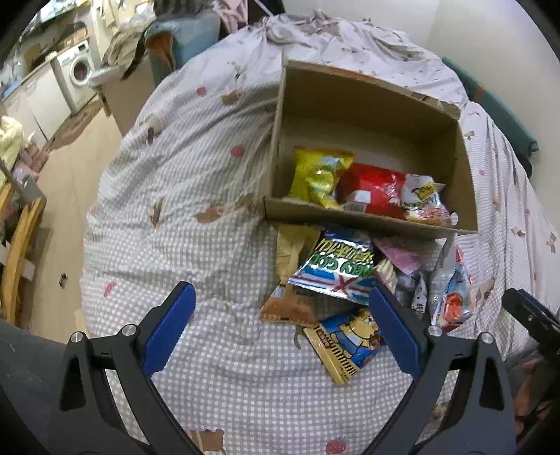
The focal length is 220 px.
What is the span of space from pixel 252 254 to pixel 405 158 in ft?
0.972

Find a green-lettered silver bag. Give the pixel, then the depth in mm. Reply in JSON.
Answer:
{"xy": [336, 270], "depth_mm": 193}

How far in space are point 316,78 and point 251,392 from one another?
0.369m

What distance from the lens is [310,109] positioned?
293mm

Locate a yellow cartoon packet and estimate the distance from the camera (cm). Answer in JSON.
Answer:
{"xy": [350, 343], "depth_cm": 18.1}

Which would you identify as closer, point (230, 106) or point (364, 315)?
point (364, 315)

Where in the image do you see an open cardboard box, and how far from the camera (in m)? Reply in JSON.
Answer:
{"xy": [368, 105], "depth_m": 0.261}

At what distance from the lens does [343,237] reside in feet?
0.687

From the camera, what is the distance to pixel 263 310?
0.678ft

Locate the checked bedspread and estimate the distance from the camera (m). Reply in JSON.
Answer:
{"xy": [196, 182], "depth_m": 0.278}

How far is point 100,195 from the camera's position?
23.9 cm

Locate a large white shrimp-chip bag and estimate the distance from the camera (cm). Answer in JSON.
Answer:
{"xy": [452, 294], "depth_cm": 18.3}

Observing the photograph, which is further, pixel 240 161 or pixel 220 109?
pixel 220 109

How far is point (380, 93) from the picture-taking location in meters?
0.231

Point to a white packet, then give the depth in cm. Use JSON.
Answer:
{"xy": [424, 196], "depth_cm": 25.4}

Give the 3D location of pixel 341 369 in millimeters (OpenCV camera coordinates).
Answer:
(61, 146, 175)

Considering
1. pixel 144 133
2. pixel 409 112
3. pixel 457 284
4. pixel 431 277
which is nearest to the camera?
pixel 457 284

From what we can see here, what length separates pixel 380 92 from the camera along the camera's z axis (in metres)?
0.229

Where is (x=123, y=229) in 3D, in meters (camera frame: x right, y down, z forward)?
(-0.211, 0.007, 0.232)

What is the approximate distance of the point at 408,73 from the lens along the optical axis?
0.722 metres

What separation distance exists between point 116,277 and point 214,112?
1.025 feet

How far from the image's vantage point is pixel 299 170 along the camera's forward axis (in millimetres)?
237

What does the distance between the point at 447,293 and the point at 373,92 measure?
27.2 cm
